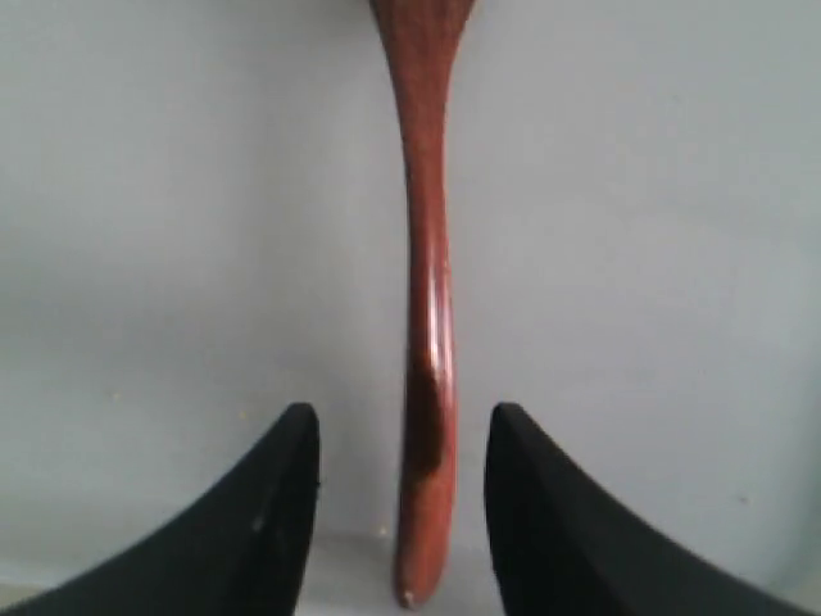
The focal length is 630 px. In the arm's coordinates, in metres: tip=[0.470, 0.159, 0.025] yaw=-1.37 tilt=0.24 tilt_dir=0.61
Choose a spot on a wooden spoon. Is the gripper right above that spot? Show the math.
Wooden spoon: at (420, 31)
Spot straight below the gripper: (413, 407)
Offset right in the picture ≈ -0.001 m
Offset up in the picture ≈ 0.081 m
Picture right, in the arm's axes = (cos(yaw), sin(yaw)) = (cos(-1.37), sin(-1.37)) = (0.199, -0.980)
Picture up, in the arm's axes = (-sin(yaw), cos(yaw)) = (0.980, 0.199)
Move = offset right · picture right + offset up · picture up = -0.001 · (0.199, -0.980) + 0.081 · (0.980, 0.199) = (0.079, 0.017) m
Goal = tip + move = (0.470, 0.159) + (0.079, 0.017) = (0.549, 0.176) m
Length of the move = √(0.079² + 0.017²) = 0.081 m
Lined up (within 0.02 m)? 0.081 ≥ 0.02, so no
